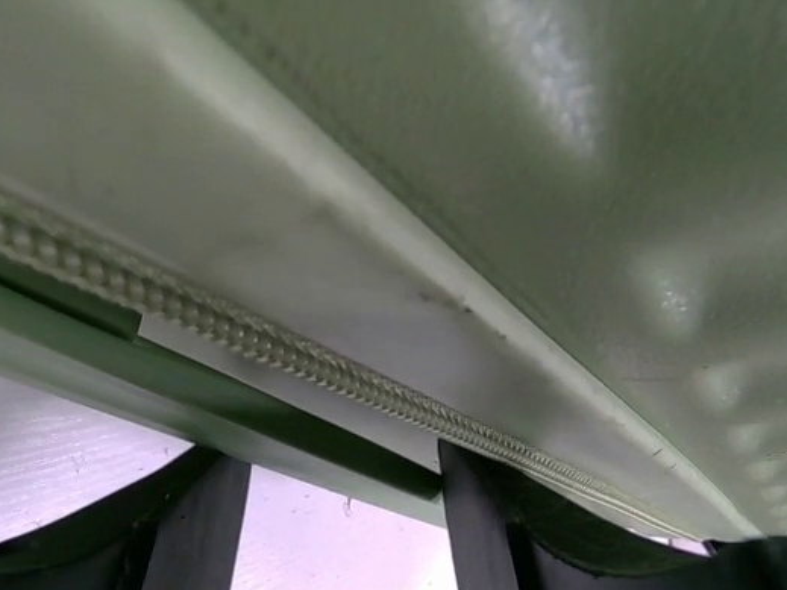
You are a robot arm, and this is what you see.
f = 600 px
### What's the sideways correction so the jaws line up with the zip teeth? No need to be exact. Write numbers in words.
Twenty-seven millimetres to the left

